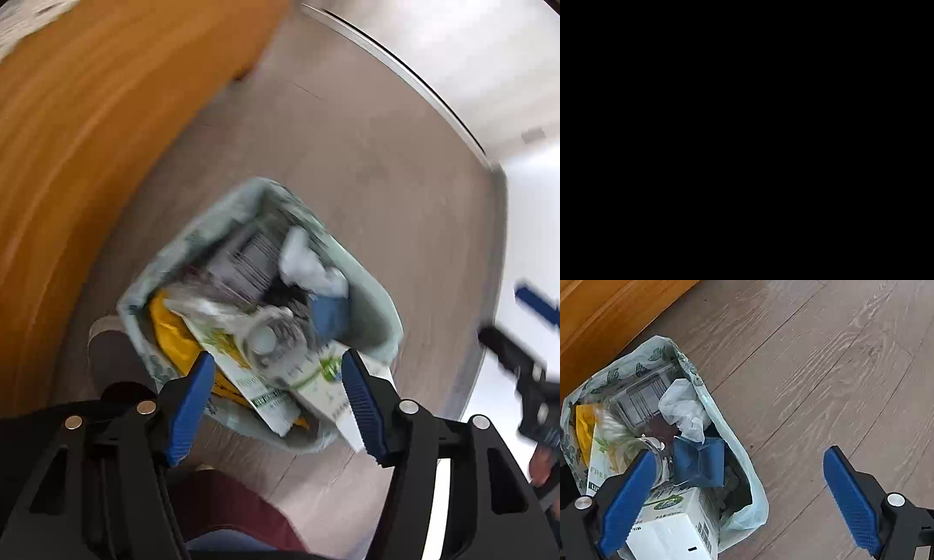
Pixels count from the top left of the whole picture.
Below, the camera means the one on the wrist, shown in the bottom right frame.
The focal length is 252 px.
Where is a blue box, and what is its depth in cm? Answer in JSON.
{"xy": [701, 458], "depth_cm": 27.5}
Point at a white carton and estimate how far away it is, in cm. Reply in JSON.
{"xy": [677, 537], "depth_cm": 18.8}
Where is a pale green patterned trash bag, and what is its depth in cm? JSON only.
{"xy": [730, 438], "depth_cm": 25.8}
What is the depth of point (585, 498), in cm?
7.3
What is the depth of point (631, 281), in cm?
36.6
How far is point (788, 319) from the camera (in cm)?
54.0
